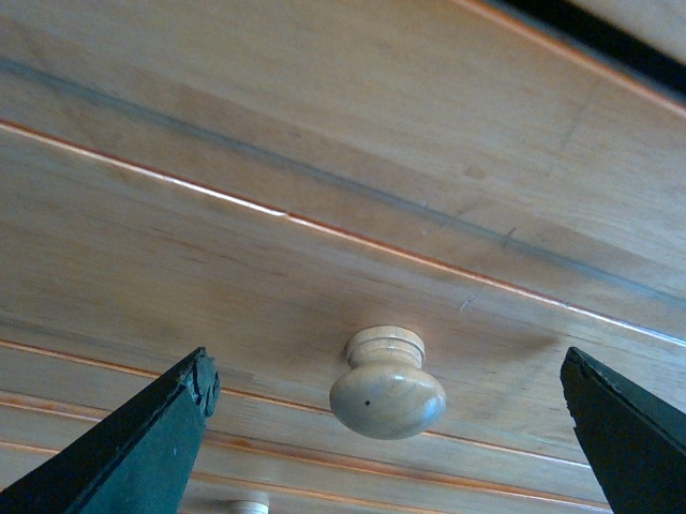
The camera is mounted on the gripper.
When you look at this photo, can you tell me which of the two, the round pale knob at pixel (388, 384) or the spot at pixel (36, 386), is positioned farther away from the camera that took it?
the spot at pixel (36, 386)

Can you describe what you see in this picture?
A close view of pale wooden drawer fronts with a rounded wooden knob between two dark gripper fingers.

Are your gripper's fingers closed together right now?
No, they are apart.

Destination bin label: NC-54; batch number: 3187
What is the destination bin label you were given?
The destination bin label is NC-54.

